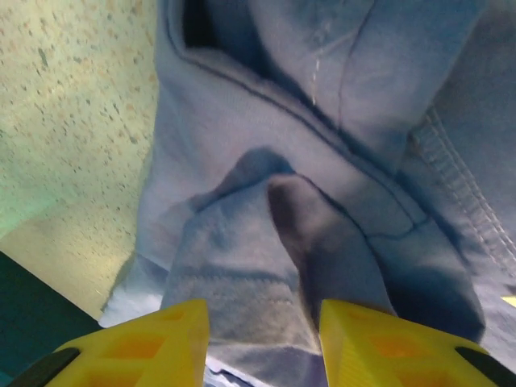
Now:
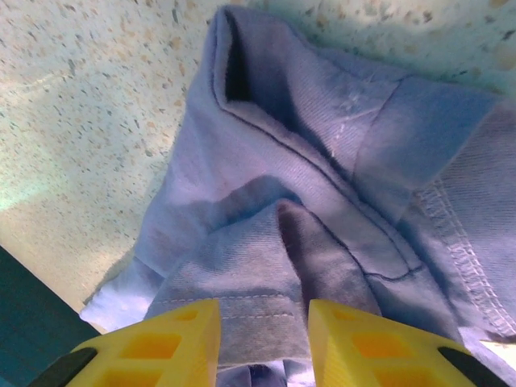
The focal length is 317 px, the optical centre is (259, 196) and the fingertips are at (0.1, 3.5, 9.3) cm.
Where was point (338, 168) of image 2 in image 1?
[321, 117]
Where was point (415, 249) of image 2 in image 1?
[418, 201]
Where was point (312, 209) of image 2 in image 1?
[302, 171]
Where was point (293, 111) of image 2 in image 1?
[265, 58]
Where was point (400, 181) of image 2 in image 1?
[391, 120]
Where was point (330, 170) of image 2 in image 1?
[313, 119]
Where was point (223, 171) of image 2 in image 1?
[208, 146]
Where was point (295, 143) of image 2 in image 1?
[269, 90]
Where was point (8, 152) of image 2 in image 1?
[3, 163]
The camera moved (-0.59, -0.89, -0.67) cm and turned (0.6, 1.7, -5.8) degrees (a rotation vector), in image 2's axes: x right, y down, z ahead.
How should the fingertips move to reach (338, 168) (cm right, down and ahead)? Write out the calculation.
Match in image 1: (321, 117)
Lens distortion: small
Corrected for the turn = (321, 117) rotated by (-0.6, -1.7, 5.8) degrees = (319, 127)
Disparity in y = 127 - 168 = -41 px
Pixels from centre = 127 - 196 = -69 px
Depth = (focal length * move down - pixels from centre * move ahead) / disparity = (317 * (-0.89) - (-69) * (-0.67)) / (-41) = (-282.13 - 46.23) / (-41) = -328.36 / (-41) = 8.0 cm
Right of the camera = (x - centre x) * depth / focal length = (338 - 259) * 8.0 / 317 = 2.0 cm
Down from the camera = (y - centre y) * depth / focal length = (168 - 196) * 8.0 / 317 = -0.7 cm
Offset = (right, down, depth) - fingertips = (2.0, -0.7, 8.0) - (0.1, 3.5, 9.3) = (1.9, -4.2, -1.3) cm
Would the fingertips close on that exact spot? no
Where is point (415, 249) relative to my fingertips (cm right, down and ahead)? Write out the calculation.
Match in image 1: (418, 201)
Lens distortion: small
Corrected for the turn = (418, 201) rotated by (-0.6, -1.7, 5.8) degrees = (405, 220)
Disparity in y = 220 - 249 = -29 px
Pixels from centre = 220 - 196 = 24 px
Depth = (focal length * move down - pixels from centre * move ahead) / disparity = (317 * (-0.89) - 24 * (-0.67)) / (-29) = (-282.13 - (-16.08)) / (-29) = -266.05 / (-29) = 9.2 cm
Right of the camera = (x - centre x) * depth / focal length = (415 - 259) * 9.2 / 317 = 4.5 cm
Down from the camera = (y - centre y) * depth / focal length = (249 - 196) * 9.2 / 317 = 1.5 cm
Offset = (right, down, depth) - fingertips = (4.5, 1.5, 9.2) - (0.1, 3.5, 9.3) = (4.4, -2.0, -0.1) cm
Would the fingertips close on that exact spot? maybe
